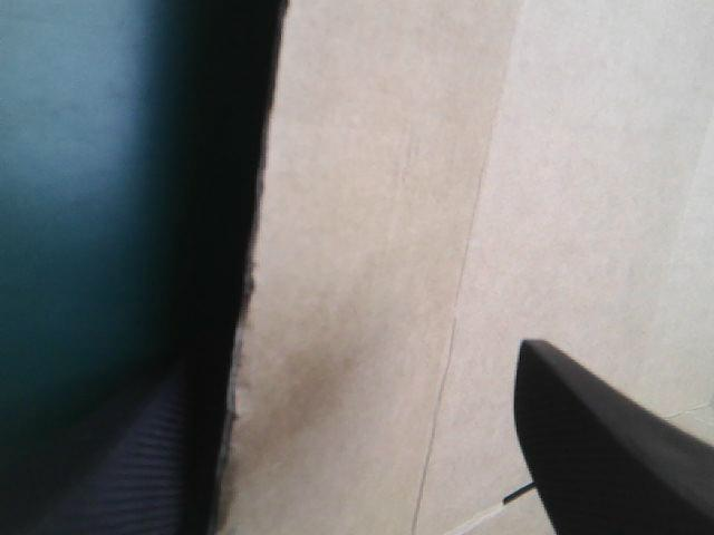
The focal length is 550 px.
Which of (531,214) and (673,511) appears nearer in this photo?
(673,511)

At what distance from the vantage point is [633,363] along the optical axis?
296 mm

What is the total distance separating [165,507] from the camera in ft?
0.326

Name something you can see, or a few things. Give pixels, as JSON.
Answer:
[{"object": "box", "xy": [368, 223]}]

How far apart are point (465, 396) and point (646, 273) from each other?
0.454ft

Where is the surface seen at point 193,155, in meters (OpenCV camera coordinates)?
(-0.032, -0.017, 0.113)

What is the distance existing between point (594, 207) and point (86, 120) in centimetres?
19.3

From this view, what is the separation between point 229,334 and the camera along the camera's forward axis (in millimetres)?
129

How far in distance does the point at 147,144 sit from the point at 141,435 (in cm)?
5.4

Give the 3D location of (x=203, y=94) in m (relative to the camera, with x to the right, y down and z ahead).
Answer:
(-0.030, -0.029, 0.111)

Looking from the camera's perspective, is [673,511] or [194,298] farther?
[194,298]

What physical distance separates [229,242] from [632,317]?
23.3cm

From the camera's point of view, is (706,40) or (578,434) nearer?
(578,434)

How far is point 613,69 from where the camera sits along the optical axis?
0.686 feet

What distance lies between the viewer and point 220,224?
0.395ft

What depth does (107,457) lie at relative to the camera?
7.8 centimetres

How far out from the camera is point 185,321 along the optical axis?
0.397ft

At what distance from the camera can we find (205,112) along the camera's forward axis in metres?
0.113
